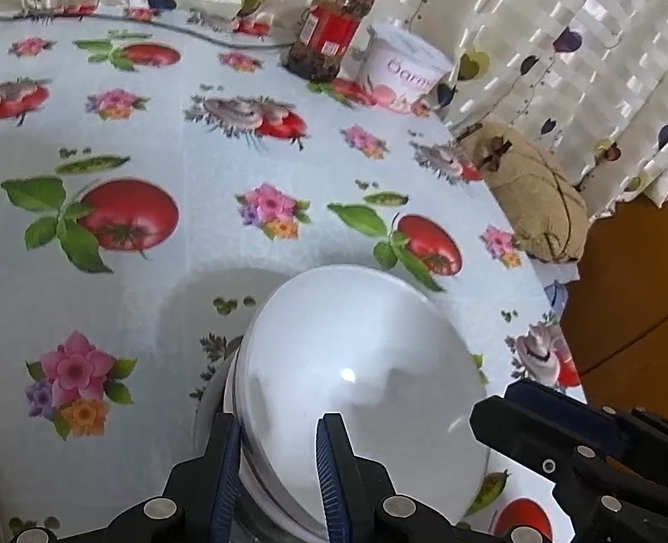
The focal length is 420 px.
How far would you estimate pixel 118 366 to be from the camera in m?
0.192

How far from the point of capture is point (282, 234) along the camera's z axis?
0.296m

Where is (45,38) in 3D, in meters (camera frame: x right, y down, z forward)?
(-0.313, -0.284, 0.347)

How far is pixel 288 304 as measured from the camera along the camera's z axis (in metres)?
0.151

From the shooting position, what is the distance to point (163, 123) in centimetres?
32.0

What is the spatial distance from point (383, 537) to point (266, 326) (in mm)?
85

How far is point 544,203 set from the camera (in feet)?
2.122

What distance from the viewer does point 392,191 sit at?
38.9cm

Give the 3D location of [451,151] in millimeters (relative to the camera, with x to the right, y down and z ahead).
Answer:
(149, -152, 506)

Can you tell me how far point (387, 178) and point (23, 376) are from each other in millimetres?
343

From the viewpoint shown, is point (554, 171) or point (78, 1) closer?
point (78, 1)

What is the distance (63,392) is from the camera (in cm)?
17.1

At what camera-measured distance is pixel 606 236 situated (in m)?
0.899

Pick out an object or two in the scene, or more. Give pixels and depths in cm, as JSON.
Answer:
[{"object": "yoghurt tub", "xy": [405, 71], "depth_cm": 46.4}, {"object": "white bowl", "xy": [365, 380], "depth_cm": 17.9}, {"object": "red-lidded jar", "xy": [332, 30], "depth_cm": 42.0}]

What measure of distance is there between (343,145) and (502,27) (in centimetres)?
42.8

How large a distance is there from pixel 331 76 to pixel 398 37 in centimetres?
10.7

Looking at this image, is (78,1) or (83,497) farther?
(78,1)

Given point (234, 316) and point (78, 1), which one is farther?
point (78, 1)
